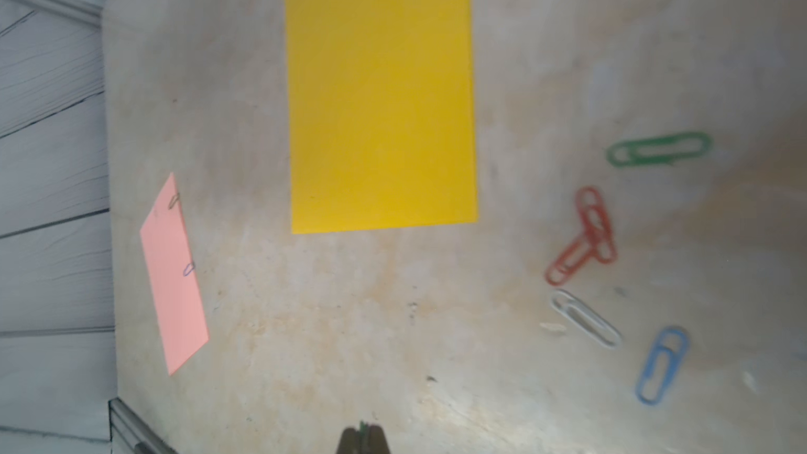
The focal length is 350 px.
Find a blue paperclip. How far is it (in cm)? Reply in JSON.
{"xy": [676, 354], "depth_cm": 12.2}
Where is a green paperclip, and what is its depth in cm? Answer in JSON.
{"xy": [634, 158], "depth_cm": 12.8}
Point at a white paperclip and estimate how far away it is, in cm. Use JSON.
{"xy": [565, 302], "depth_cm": 14.5}
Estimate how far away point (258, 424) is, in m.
0.316
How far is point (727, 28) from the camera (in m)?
0.111
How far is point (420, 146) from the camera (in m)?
0.189
